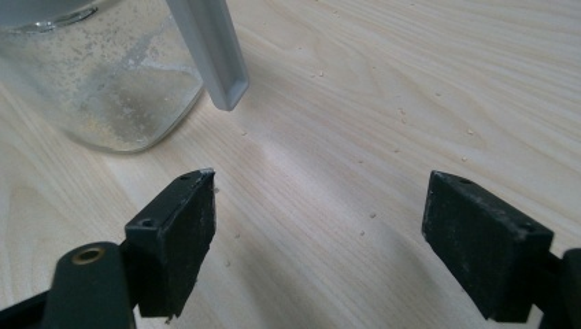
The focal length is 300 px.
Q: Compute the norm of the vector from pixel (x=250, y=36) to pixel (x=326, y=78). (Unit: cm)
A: 7.0
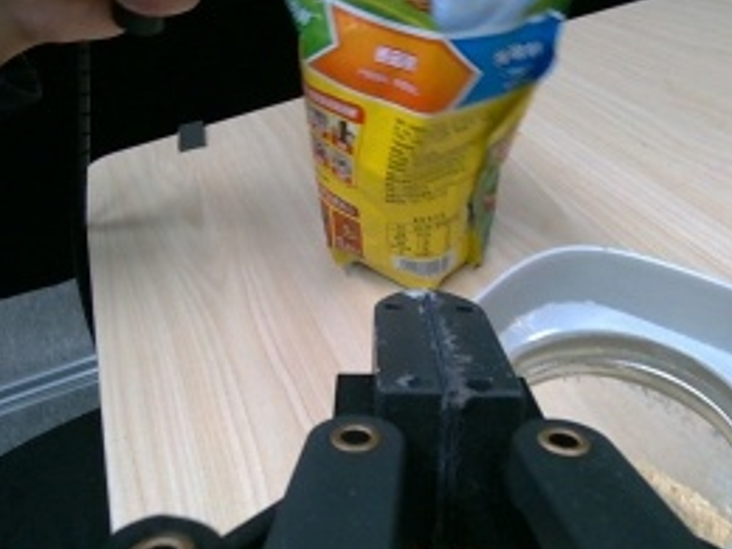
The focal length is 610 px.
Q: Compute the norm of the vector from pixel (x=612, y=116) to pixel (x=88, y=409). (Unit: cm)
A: 109.5
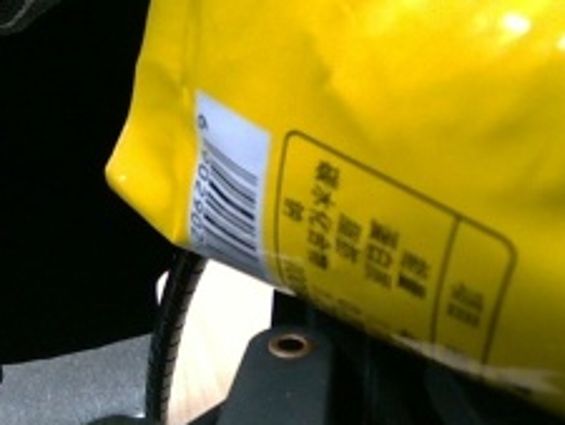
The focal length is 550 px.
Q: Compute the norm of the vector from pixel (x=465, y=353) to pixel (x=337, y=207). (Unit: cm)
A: 2.2
